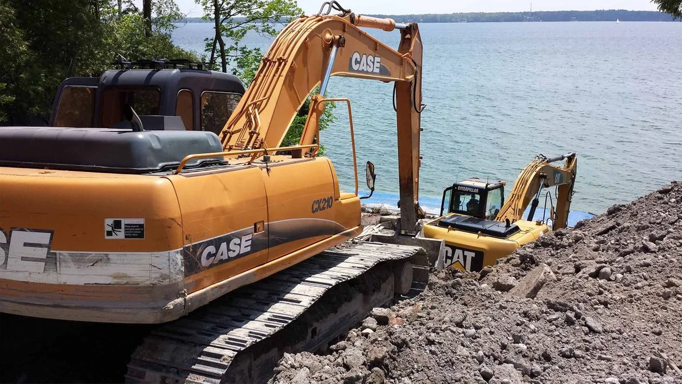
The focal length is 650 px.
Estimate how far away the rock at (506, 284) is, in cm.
735.5
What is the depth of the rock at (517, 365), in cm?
463.3
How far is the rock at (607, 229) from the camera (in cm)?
885.2
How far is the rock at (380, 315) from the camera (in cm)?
620.7
